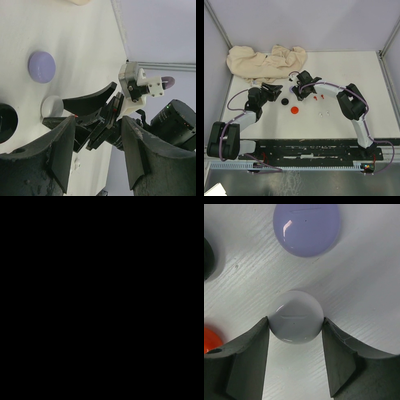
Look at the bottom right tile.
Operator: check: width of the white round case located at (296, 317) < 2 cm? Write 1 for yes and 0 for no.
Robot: 0
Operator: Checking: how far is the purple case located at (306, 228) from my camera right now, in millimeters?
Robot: 113 mm
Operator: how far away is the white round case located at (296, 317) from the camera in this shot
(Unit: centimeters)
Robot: 12.9 cm
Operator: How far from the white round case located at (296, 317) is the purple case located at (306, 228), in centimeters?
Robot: 6.6 cm
